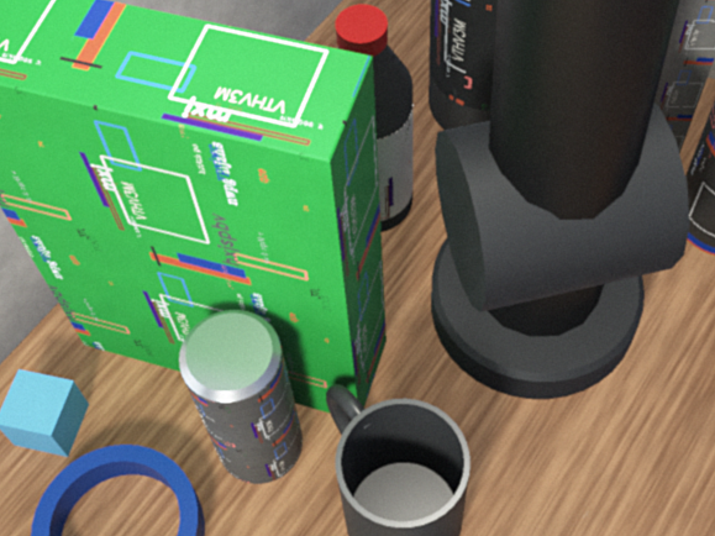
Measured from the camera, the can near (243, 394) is 528 millimetres away.
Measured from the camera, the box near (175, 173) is 466 millimetres away.
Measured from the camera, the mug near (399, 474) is 635 millimetres away.
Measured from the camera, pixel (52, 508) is 614 millimetres away.
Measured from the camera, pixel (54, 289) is 627 millimetres away.
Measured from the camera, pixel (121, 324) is 641 millimetres away.
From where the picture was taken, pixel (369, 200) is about 518 millimetres away.
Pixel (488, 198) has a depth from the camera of 530 millimetres.
